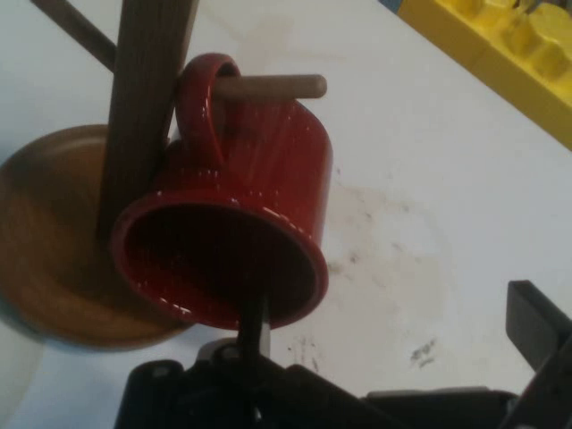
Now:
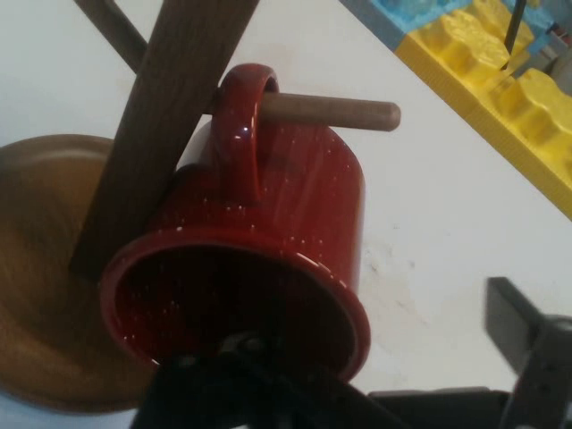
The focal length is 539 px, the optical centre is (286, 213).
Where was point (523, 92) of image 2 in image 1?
[533, 29]
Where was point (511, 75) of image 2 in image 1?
[525, 12]
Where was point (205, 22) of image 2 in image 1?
[154, 30]
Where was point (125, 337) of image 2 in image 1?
[139, 283]
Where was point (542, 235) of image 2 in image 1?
[543, 170]
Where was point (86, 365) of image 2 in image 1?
[116, 311]
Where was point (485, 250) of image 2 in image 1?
[482, 189]
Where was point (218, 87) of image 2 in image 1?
[178, 76]
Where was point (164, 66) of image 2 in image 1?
[132, 66]
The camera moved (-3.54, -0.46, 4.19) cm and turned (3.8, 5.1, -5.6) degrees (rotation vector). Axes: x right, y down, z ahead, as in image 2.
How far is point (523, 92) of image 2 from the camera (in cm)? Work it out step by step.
Same point in image 1: (533, 29)
Lens distortion: small
With the camera's turn undone = (533, 29) rotated by (-3.8, -5.1, 5.6) degrees = (487, 95)
Parallax in x = 487 - 523 = -36 px
Pixels from centre = 487 - 286 = 201 px
Depth = (focal length × move right - pixels from centre × move ahead) / parallax = (539 × (-3.54) - 201 × 4.19) / (-36) = (-1908.06 - 842.19) / (-36) = -2750.25 / (-36) = 76.4 cm
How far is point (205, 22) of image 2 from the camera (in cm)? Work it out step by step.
Same point in image 1: (154, 30)
Lens distortion: small
With the camera's turn undone = (154, 30) rotated by (-3.8, -5.1, 5.6) degrees = (122, 51)
Parallax in x = 122 - 205 = -83 px
Pixels from centre = 122 - 286 = -164 px
Depth = (focal length × move right - pixels from centre × move ahead) / parallax = (539 × (-3.54) - (-164) × 4.19) / (-83) = (-1908.06 - (-687.16)) / (-83) = -1220.9 / (-83) = 14.7 cm
